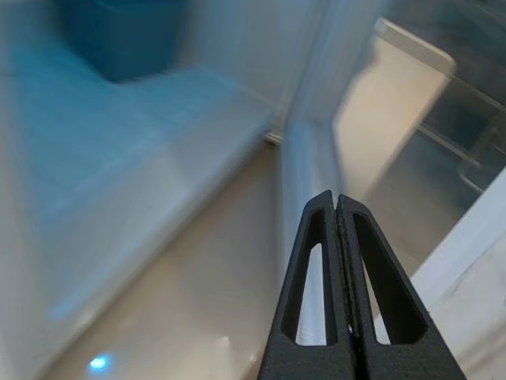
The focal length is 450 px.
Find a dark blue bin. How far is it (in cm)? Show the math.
Position in the image: (125, 32)
Edges: (59, 31), (182, 31)
Size in pixels = 182 - 59 = 123 px
Physical size ≈ 10.9 cm
Depth = focal length × physical size / size in pixels = 450 × 10.9 / 123 = 39.9 cm
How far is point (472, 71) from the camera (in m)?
1.604
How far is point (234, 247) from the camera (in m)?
0.419
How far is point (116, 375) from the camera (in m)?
0.315
